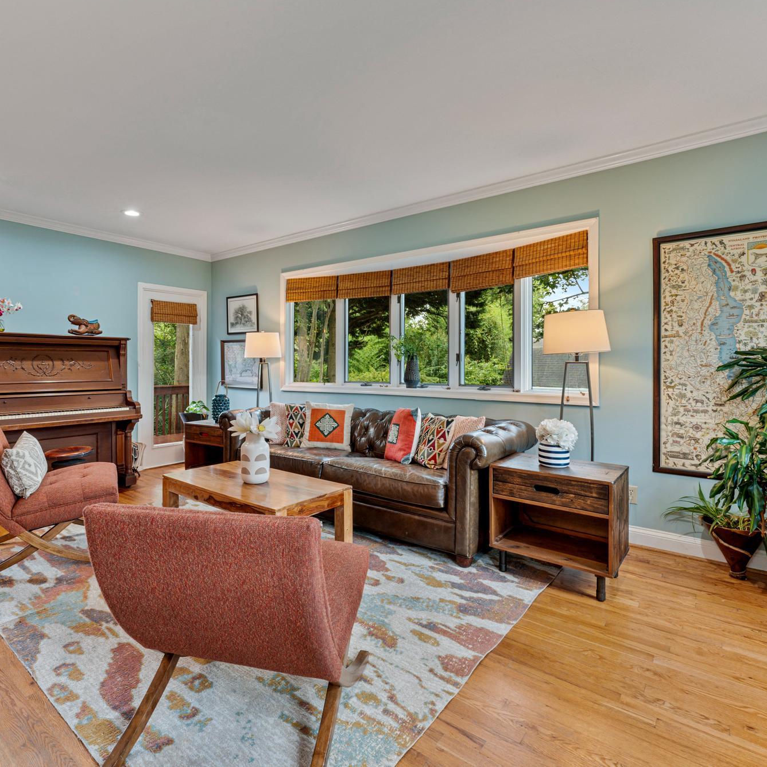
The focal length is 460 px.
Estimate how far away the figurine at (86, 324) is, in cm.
435.3
